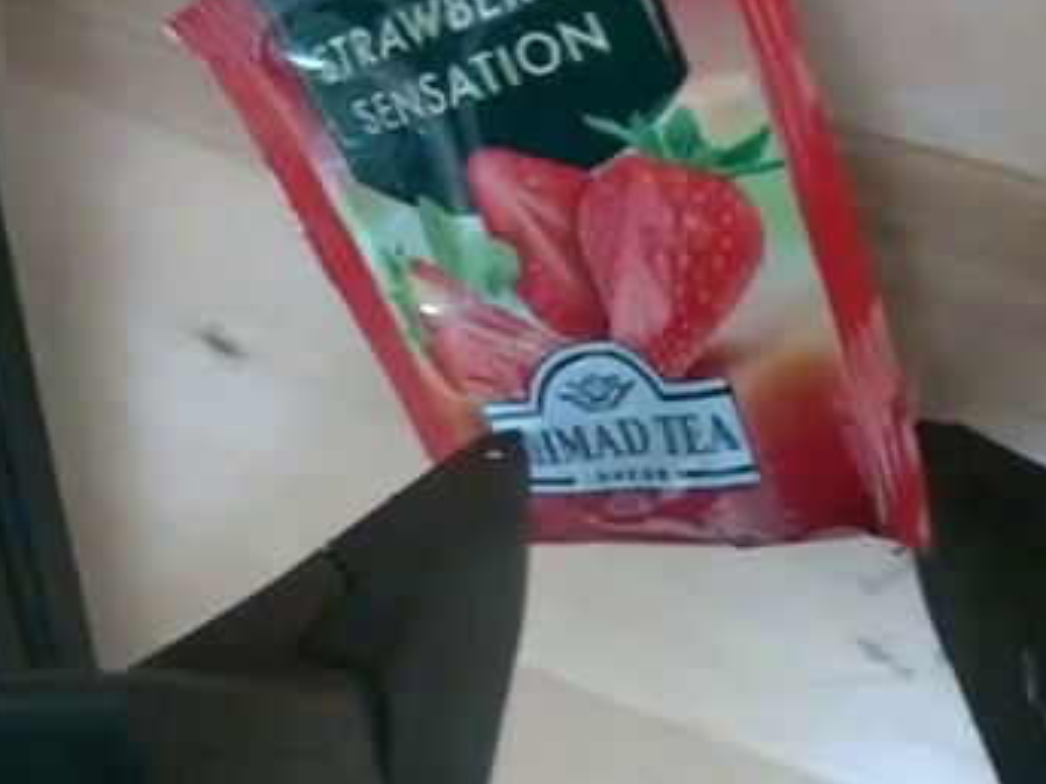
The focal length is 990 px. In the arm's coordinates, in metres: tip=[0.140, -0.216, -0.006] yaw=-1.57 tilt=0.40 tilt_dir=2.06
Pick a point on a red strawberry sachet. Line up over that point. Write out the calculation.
Red strawberry sachet: pixel (509, 68)
Spot straight below the gripper: (715, 444)
Error right in the picture ≈ -0.024 m
Error up in the picture ≈ 0.040 m
Picture right, in the arm's axes = (cos(yaw), sin(yaw)) = (cos(-1.57), sin(-1.57)) = (0.001, -1.000)
Picture up, in the arm's axes = (-sin(yaw), cos(yaw)) = (1.000, 0.001)
Move = error right × picture right + error up × picture up = -0.024 × (0.001, -1.000) + 0.040 × (1.000, 0.001) = (0.040, 0.024) m
Goal = tip + move = (0.140, -0.216) + (0.040, 0.024) = (0.180, -0.192) m
Distance to move = √(0.040² + 0.024²) = 0.047 m
Lined up before the move (within 0.02 m)? 0.047 ≥ 0.02, so no
